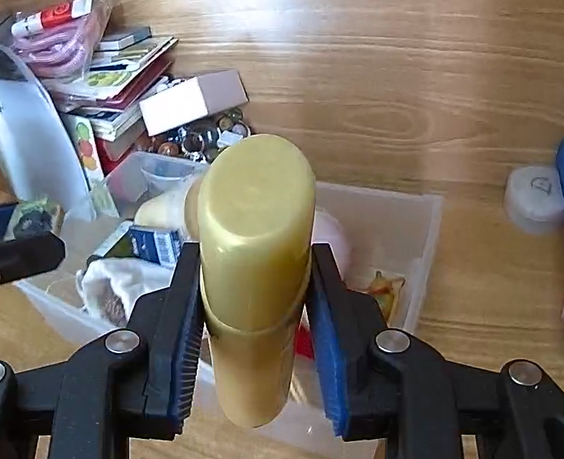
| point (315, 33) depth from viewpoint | 350 mm |
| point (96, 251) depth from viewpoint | 324 mm |
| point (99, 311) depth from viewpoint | 278 mm |
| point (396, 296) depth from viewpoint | 292 mm |
